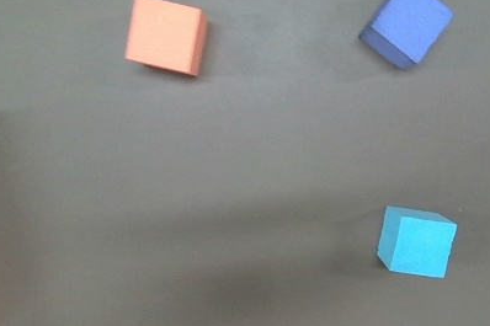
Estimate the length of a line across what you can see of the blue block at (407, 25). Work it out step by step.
True size: about 6.0 cm
Opposite edges: (381, 5), (431, 44)
Size in the image = sqrt((431 - 381)^2 + (44 - 5)^2) = 63 px
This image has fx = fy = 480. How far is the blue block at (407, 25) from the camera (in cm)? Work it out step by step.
Distance = focal length * true size / size in the image = 480 * 6.0 / 63 = 45.7 cm
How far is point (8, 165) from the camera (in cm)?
51.4
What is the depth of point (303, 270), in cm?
55.1
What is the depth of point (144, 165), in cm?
52.1
